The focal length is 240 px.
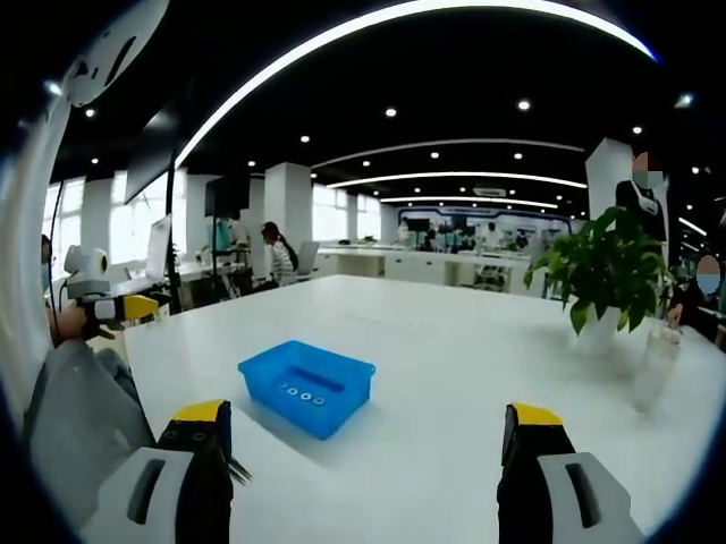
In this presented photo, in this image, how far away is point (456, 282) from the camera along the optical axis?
3328mm

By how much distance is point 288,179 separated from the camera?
3769 millimetres

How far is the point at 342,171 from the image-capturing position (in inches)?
194.65

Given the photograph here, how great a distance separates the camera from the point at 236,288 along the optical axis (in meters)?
2.370

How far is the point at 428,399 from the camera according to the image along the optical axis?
31.8 cm

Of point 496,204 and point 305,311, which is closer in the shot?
point 305,311

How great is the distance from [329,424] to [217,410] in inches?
7.19

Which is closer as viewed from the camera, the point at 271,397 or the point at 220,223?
the point at 271,397

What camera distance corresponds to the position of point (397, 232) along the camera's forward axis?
569.6 cm

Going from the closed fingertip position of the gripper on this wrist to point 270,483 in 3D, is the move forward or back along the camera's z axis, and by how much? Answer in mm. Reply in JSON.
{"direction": "forward", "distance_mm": 42}

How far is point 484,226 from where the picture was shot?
478.1cm

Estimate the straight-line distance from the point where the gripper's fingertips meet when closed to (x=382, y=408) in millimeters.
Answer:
204

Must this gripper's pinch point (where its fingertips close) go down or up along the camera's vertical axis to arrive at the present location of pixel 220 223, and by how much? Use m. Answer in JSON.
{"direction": "up", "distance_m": 0.624}

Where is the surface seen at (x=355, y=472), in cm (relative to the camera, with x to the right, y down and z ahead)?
(-1.0, 18.8, 19.5)

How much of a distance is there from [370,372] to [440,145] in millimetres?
4283

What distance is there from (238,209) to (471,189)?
5041 millimetres

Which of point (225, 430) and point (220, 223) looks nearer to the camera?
point (225, 430)

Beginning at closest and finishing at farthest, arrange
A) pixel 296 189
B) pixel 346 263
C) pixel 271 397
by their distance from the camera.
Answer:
pixel 271 397, pixel 346 263, pixel 296 189

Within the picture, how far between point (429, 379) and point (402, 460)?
17.9 cm

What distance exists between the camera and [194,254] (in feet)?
11.683

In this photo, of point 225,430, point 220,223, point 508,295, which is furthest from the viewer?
point 220,223

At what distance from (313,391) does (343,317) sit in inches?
13.67

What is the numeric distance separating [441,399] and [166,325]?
2.462 feet

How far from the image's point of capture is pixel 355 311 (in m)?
0.736

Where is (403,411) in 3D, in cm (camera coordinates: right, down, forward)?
(5.1, 16.6, 29.4)

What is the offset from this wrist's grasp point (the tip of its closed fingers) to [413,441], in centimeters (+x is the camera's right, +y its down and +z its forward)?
(5.2, 11.7, 11.3)

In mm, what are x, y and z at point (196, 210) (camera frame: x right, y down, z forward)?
(-3151, -1501, 3465)
